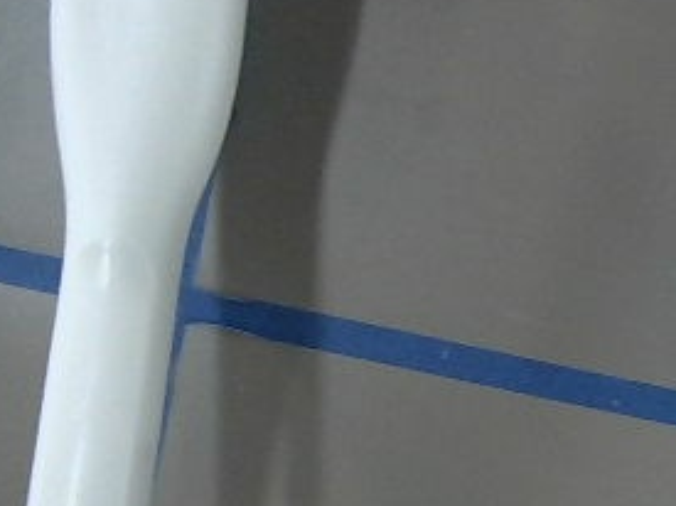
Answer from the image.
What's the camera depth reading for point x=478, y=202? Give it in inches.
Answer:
About 11.2in
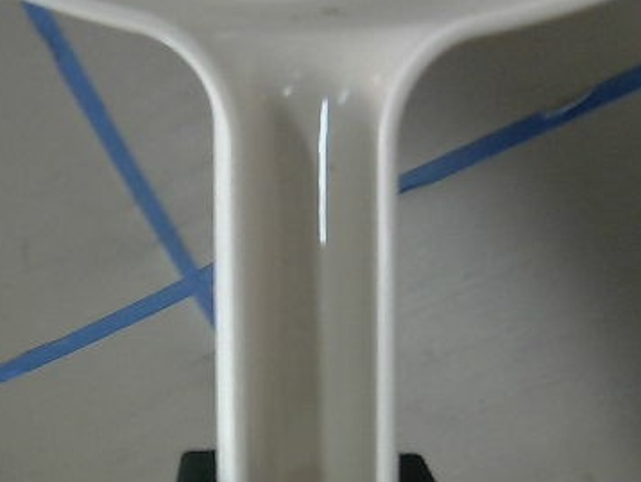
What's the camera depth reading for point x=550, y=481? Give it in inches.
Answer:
About 16.6in
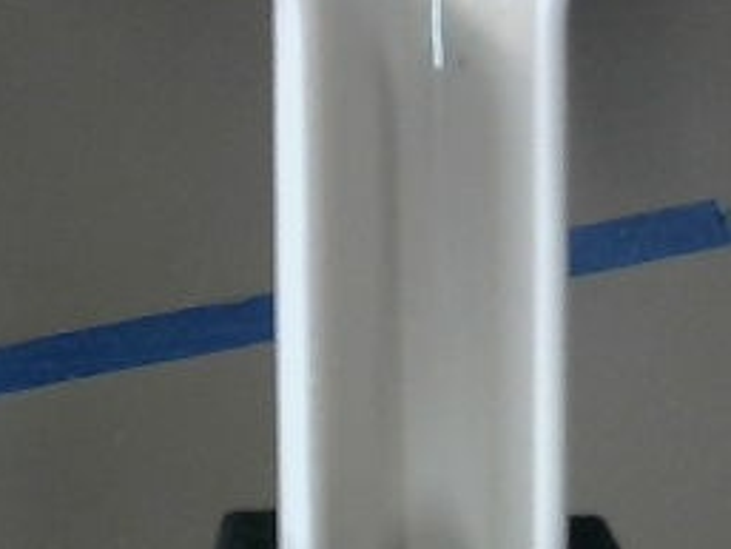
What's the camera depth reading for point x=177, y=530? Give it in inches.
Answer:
About 10.0in
